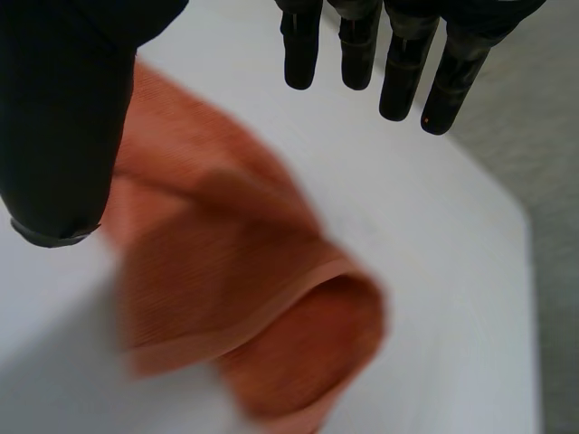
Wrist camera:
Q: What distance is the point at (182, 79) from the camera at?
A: Around 0.360 m.
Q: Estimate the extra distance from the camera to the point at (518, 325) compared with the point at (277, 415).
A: Around 0.226 m.
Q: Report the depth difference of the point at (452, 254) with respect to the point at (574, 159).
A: Around -0.104 m.
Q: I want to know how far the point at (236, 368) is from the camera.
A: Around 0.229 m.
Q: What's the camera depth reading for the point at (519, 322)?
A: Around 0.463 m.
